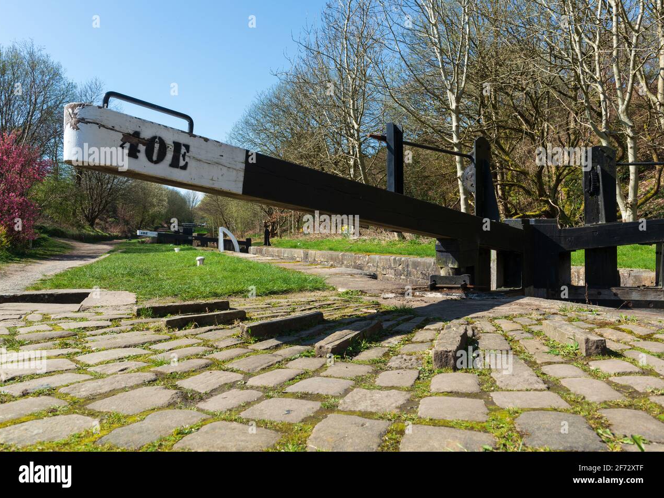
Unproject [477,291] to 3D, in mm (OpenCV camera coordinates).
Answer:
(1953, 566, 5907)

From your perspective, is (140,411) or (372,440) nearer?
(372,440)

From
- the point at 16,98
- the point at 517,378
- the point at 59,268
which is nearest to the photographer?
the point at 517,378

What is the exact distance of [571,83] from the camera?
11.2m

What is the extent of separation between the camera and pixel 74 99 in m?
32.5

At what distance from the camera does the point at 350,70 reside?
16861mm

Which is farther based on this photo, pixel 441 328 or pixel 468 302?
pixel 468 302

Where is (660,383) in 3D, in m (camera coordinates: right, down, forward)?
(1.68, 0.69, 2.26)

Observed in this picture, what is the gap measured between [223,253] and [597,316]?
15484 mm

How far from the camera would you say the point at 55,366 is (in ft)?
9.25

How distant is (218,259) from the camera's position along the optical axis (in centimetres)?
1319

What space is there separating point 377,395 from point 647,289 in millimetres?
5201

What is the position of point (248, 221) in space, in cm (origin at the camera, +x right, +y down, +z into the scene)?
(-755, -245, 3967)

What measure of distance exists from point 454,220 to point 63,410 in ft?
14.7

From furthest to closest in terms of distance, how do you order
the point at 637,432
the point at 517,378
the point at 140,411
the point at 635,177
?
the point at 635,177 > the point at 517,378 > the point at 140,411 > the point at 637,432

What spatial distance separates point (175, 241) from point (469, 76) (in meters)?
24.4

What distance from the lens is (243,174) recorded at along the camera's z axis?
11.4ft

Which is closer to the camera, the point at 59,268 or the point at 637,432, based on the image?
the point at 637,432

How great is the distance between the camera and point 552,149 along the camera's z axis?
13110 millimetres

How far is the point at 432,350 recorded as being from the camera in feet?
9.71

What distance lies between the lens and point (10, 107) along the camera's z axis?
28027 mm

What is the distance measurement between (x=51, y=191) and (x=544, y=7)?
1028 inches

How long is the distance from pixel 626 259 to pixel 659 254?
337 centimetres
